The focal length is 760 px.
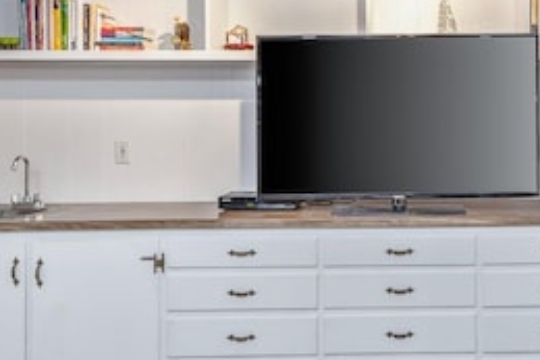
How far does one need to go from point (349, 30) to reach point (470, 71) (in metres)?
0.73

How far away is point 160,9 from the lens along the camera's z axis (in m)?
3.90

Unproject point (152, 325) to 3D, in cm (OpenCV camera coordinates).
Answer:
(-46, 59, 331)

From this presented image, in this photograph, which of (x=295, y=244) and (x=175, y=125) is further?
(x=175, y=125)

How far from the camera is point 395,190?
333 centimetres

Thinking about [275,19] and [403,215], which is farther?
[275,19]

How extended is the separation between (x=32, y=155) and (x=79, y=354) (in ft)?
3.66

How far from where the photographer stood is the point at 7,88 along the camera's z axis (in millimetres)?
3977

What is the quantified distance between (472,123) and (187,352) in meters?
1.54

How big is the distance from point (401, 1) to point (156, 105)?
1.31 meters

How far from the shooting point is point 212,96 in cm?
386

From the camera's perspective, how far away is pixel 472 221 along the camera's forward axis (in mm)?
3074

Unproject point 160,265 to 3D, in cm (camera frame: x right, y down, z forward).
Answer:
(-43, 34, 328)

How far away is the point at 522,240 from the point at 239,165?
1464 mm

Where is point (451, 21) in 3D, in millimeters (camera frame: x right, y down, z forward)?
(864, -755, 3527)

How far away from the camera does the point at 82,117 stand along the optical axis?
3.95 meters

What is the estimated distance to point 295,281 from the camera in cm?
321

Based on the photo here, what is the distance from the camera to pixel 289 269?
3.21 metres

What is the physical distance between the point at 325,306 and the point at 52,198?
156 centimetres

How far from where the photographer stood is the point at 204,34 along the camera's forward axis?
3.69 m
